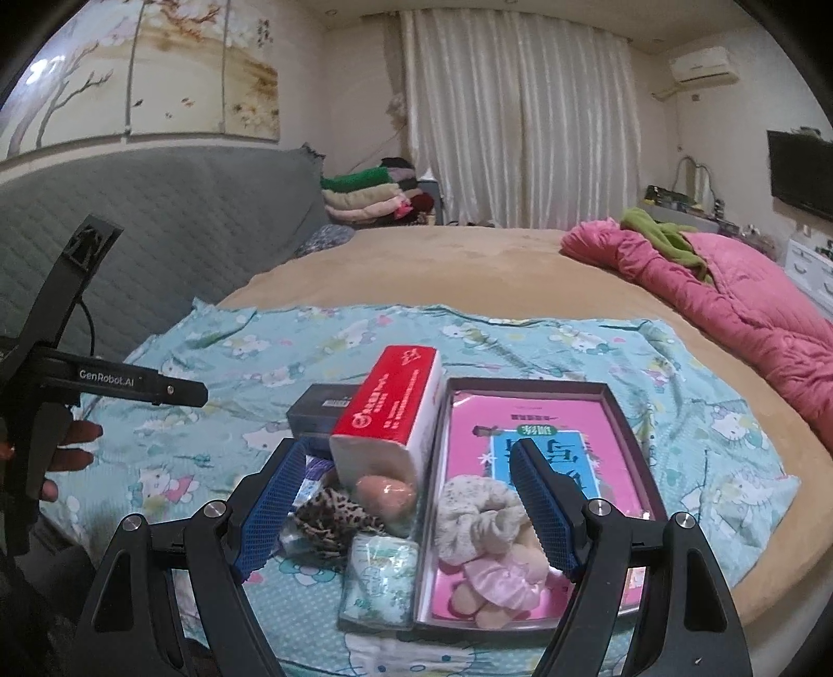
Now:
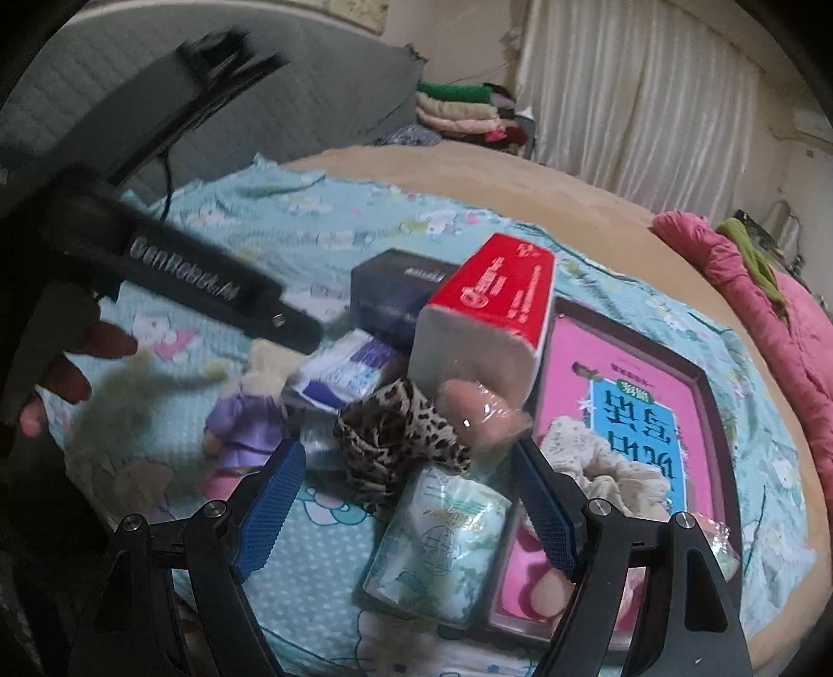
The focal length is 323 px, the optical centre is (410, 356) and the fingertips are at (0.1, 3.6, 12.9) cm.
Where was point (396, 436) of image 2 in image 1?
[333, 520]
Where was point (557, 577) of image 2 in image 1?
[465, 587]
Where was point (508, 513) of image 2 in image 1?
[420, 552]
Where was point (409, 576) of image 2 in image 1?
[361, 601]
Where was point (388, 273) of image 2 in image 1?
[311, 409]
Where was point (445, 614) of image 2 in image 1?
[389, 621]
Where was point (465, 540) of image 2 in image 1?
[389, 573]
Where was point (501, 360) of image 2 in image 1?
[388, 458]
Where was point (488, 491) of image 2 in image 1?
[400, 541]
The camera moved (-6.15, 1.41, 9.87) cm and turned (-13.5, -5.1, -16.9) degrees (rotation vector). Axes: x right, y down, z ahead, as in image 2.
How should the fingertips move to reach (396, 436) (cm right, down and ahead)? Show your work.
Same point in image 1: (333, 520)
Lens distortion: too large to triangulate
Estimated depth ≈ 15.6 cm
Right of the camera = (x - centre x) × depth / focal length = (396 - 410) × 15.6 / 323 = -0.7 cm
Down from the camera = (y - centre y) × depth / focal length = (436 - 356) × 15.6 / 323 = 3.9 cm
Offset = (right, down, depth) - fingertips = (-0.7, 3.9, 15.6) - (0.1, 3.6, 12.9) = (-0.8, 0.3, 2.7) cm
If I closed now, would that point be between the fingertips? no
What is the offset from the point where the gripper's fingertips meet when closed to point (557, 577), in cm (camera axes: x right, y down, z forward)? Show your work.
Same point in image 1: (465, 587)
Lens distortion: too large to triangulate
Estimated depth ≈ 12.0 cm
Right of the camera ≈ 7.3 cm
Down from the camera ≈ 11.0 cm
Offset = (right, down, depth) - fingertips = (7.3, 11.0, 12.0) - (0.1, 3.6, 12.9) = (7.2, 7.4, -0.9) cm
If I closed now, would that point be between the fingertips? no
